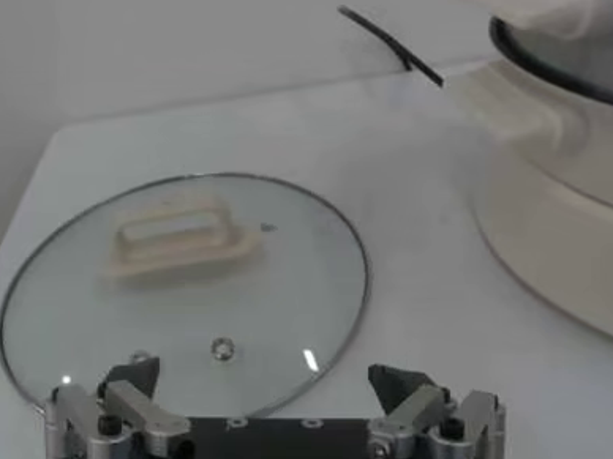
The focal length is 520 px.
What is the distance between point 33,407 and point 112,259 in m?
0.111

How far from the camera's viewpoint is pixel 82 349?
0.335m

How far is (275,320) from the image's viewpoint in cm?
34.9

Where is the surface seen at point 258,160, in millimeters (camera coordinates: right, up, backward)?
(-50, 70, -526)

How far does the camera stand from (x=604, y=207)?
29.8 centimetres

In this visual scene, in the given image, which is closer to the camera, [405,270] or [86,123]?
[405,270]

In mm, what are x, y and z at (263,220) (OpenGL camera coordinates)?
(-38, 8, -440)

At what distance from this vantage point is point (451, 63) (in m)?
0.691

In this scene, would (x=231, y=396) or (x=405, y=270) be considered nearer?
(x=231, y=396)

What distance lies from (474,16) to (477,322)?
451 mm

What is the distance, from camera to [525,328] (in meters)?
0.344

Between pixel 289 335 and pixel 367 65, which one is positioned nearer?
pixel 289 335

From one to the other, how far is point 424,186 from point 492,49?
1.046 ft

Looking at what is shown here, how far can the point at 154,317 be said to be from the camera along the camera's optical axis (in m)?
0.355

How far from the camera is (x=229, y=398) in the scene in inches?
11.95

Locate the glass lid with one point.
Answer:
[188,295]

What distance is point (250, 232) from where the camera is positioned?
1.258ft

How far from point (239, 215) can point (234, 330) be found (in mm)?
131
